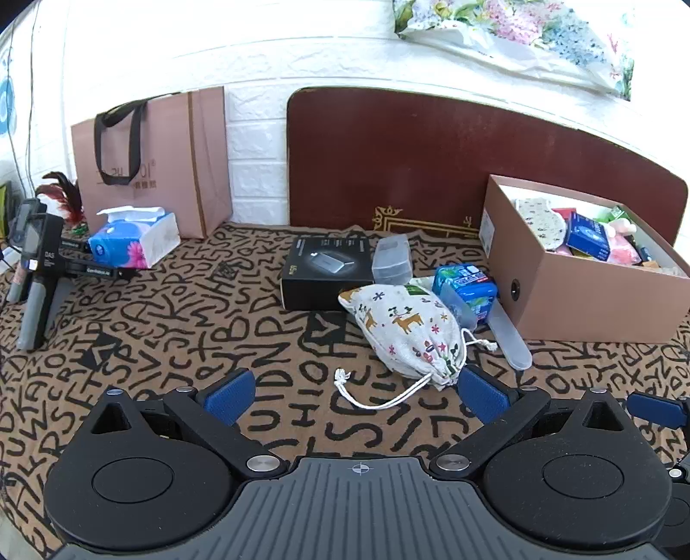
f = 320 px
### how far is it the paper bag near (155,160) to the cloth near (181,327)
0.304 meters

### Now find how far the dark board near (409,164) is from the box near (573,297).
0.335 meters

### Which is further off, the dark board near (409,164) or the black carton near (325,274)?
the dark board

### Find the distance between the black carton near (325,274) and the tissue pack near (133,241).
0.305 meters

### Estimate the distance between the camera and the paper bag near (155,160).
0.419 meters

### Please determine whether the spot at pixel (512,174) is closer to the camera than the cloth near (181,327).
no

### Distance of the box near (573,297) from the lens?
0.295 meters

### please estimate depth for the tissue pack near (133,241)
0.389 meters

